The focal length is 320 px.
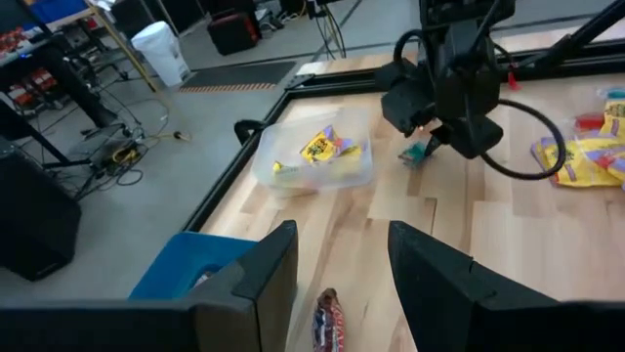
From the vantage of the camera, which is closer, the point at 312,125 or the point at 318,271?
the point at 318,271

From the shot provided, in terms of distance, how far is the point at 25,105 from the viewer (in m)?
3.872

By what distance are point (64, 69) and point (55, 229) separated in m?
1.716

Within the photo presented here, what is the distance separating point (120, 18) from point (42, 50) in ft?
4.123

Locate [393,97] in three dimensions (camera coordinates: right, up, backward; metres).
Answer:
(0.096, 0.100, -0.388)

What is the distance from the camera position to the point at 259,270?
7.0cm

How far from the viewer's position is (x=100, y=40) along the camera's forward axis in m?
4.080

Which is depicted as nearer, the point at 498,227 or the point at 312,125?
the point at 498,227

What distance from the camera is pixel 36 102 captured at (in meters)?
3.969

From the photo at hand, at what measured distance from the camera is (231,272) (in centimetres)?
6.9

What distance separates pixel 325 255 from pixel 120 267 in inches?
73.54

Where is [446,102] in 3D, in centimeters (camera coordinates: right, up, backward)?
(12.8, 7.5, -30.8)

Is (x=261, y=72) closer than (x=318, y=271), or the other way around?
(x=318, y=271)

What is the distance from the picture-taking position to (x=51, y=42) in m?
2.737

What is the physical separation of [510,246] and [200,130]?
2.777m

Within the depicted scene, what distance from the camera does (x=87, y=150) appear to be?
299.0 centimetres

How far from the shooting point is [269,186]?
500 mm

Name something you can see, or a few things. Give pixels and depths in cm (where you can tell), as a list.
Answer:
- clear tray (322, 178)
- lone mini bar (328, 321): 32.3 cm
